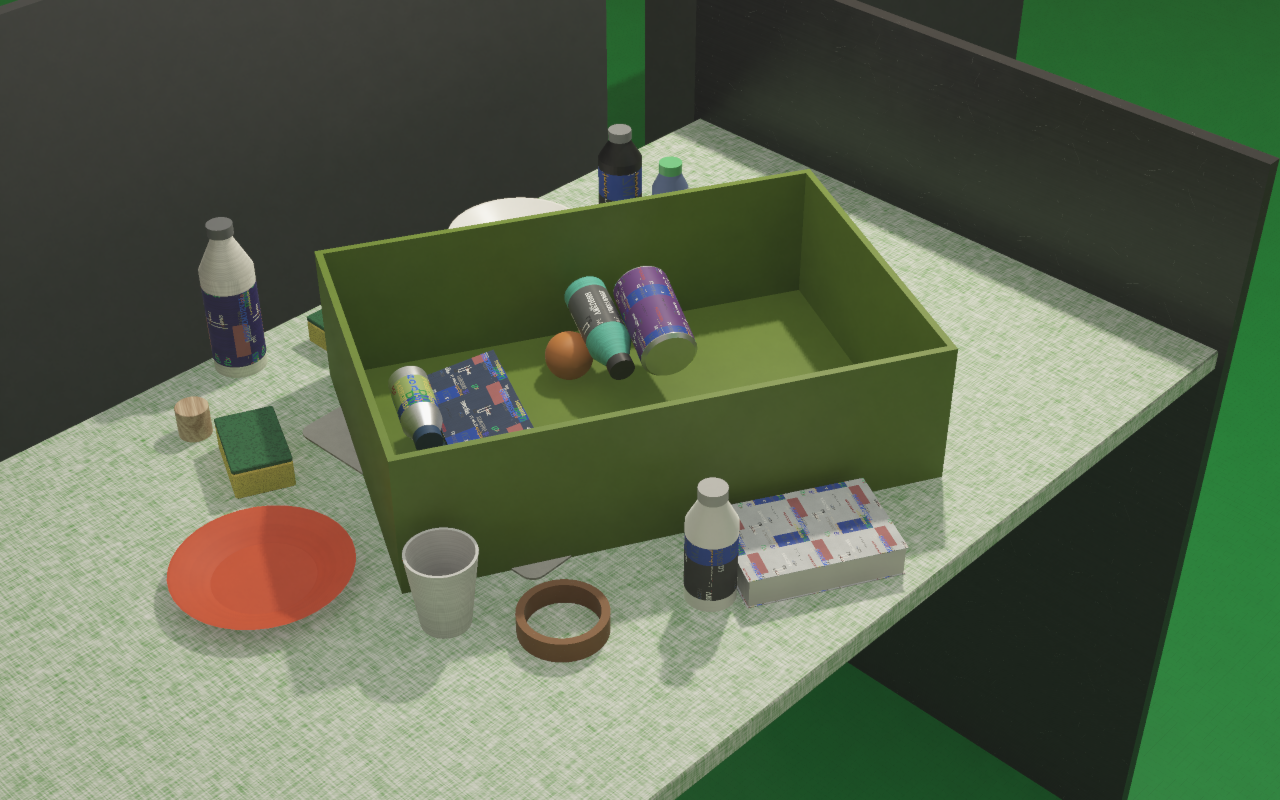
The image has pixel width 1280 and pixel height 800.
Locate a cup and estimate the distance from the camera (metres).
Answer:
(442,579), 1.710 metres

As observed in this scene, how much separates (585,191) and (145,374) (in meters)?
0.635

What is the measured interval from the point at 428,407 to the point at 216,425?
10.06 inches

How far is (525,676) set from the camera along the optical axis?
5.671 feet

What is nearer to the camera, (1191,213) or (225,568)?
(225,568)

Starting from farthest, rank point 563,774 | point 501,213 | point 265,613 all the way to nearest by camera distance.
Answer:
1. point 501,213
2. point 265,613
3. point 563,774

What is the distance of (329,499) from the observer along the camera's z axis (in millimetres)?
1942

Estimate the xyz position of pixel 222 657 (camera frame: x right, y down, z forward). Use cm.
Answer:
(-40.4, 24.9, 174.9)

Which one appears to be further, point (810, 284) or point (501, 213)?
point (501, 213)

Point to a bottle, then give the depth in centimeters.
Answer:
(231, 303), 206.1 centimeters

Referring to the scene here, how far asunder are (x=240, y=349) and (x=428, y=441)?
33.8cm

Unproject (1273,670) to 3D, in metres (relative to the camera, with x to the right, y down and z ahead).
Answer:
(1.032, 0.441, 2.942)

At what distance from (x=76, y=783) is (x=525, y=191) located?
53.48 inches

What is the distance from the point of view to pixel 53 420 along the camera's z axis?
7.526 feet

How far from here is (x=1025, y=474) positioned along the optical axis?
1.976 meters

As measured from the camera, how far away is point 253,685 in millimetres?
1719

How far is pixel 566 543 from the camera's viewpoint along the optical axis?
1853mm

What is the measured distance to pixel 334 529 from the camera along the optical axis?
1.873 m

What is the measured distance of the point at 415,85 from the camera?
8.208 ft
